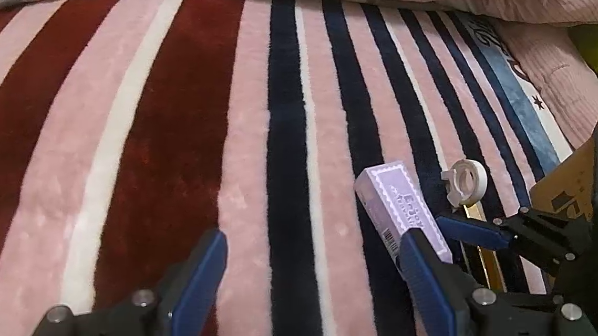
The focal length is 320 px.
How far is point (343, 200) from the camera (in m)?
0.238
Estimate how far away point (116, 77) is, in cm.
23.0
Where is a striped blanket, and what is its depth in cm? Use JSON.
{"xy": [71, 143], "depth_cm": 18.4}
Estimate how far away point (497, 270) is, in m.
0.221
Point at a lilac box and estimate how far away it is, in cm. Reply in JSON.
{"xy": [395, 207], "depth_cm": 21.5}
